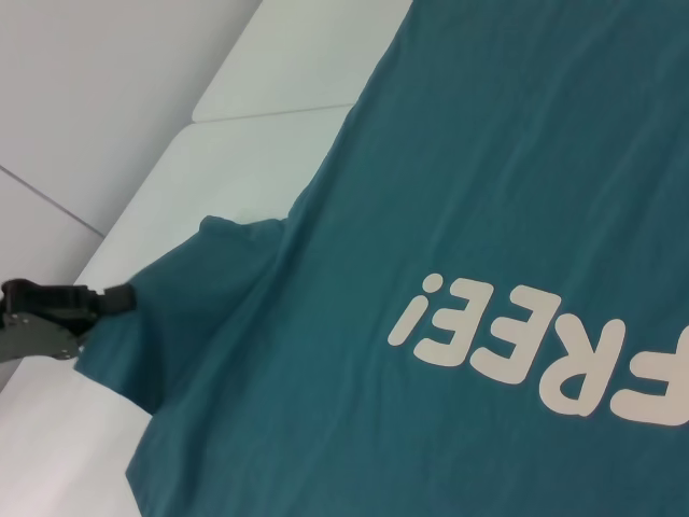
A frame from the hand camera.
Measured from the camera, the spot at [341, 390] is 395 mm away.
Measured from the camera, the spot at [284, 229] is 520 mm away.
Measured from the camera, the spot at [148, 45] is 809 mm away.
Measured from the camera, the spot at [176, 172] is 750 mm away.
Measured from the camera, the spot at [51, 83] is 743 mm away.
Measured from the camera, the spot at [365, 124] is 545 mm away.
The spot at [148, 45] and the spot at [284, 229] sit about 424 mm from each other.
